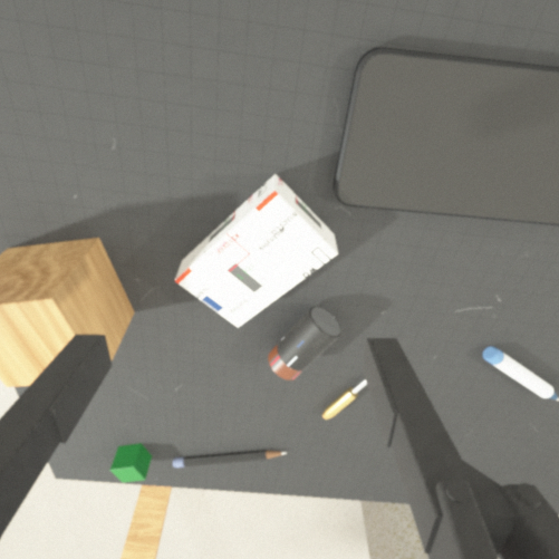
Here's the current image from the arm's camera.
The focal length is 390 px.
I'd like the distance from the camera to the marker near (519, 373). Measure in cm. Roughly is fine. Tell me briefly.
It's about 28 centimetres away.

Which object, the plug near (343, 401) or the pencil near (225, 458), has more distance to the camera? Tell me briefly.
Farther: the pencil

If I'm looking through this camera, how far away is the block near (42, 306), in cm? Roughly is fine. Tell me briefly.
I'd estimate 18 centimetres.

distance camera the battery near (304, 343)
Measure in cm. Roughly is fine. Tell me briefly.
Roughly 25 centimetres.

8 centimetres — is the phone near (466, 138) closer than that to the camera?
no

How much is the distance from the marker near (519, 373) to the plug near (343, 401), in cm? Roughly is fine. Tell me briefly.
approx 13 centimetres

